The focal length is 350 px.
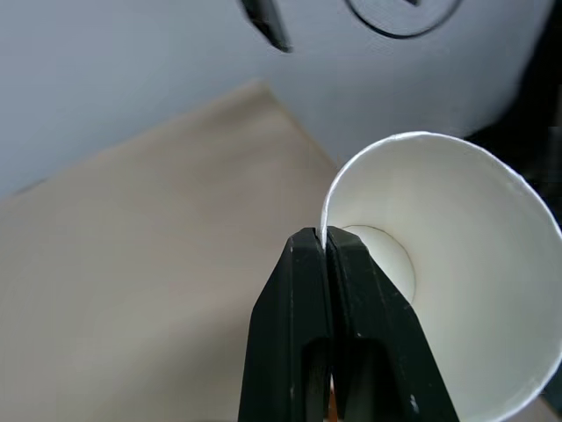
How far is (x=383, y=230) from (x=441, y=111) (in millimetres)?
906

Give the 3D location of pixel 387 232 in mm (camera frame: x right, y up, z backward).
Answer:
(49, -9, -160)

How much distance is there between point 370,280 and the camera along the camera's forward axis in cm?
6.8

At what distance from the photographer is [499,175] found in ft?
0.332

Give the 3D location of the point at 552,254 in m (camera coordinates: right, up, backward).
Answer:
(0.074, -0.011, -0.093)

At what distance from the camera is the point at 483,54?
2.793ft

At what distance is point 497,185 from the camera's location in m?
0.103

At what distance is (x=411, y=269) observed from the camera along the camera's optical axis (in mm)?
155

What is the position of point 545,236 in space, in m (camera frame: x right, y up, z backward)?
(0.074, -0.007, -0.095)

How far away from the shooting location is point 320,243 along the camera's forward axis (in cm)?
8.1

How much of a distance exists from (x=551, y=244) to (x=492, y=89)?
104.7cm

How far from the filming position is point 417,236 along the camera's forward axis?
0.486 ft

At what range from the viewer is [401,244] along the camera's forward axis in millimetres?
159

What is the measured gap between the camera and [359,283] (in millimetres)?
67
